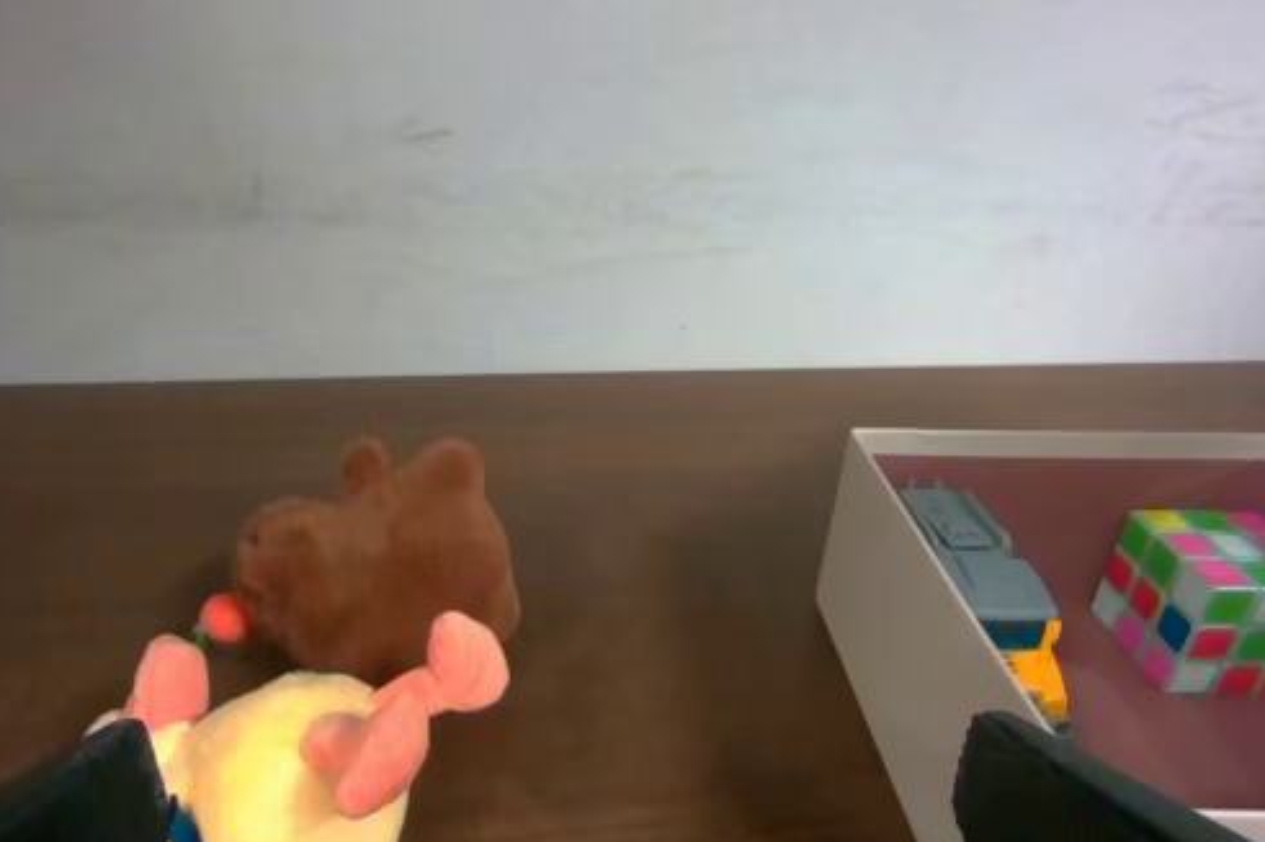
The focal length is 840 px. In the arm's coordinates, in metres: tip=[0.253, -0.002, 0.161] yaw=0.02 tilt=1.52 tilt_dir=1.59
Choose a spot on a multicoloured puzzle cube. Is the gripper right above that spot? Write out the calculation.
Multicoloured puzzle cube: pixel (1222, 603)
Where the gripper would land: below the image
Gap right in the image ~ 0.258 m
Gap up in the image ~ 0.189 m
Image right, in the arm's axes = (cos(yaw), sin(yaw)) = (cos(0.02), sin(0.02)) = (1.000, 0.020)
Image up, in the arm's axes = (-sin(yaw), cos(yaw)) = (-0.020, 1.000)
Move = gap right * image right + gap up * image up = 0.258 * (1.000, 0.020) + 0.189 * (-0.020, 1.000) = (0.254, 0.194) m
Goal = tip + move = (0.253, -0.002) + (0.254, 0.194) = (0.507, 0.192) m
Length of the move = sqrt(0.254**2 + 0.194**2) = 0.320 m
Lined up (within 0.02 m)? 0.320 >= 0.02, so no
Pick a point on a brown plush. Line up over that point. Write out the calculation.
Brown plush: pixel (369, 562)
Where the gripper would land: below the image
Gap right in the image ~ -0.073 m
Gap up in the image ~ 0.198 m
Image right, in the arm's axes = (cos(yaw), sin(yaw)) = (cos(0.02), sin(0.02)) = (1.000, 0.020)
Image up, in the arm's axes = (-sin(yaw), cos(yaw)) = (-0.020, 1.000)
Move = gap right * image right + gap up * image up = -0.073 * (1.000, 0.020) + 0.198 * (-0.020, 1.000) = (-0.077, 0.197) m
Goal = tip + move = (0.253, -0.002) + (-0.077, 0.197) = (0.176, 0.195) m
Length of the move = sqrt((-0.077)**2 + 0.197**2) = 0.212 m
Lined up already (within 0.02 m)? 0.212 >= 0.02, so no
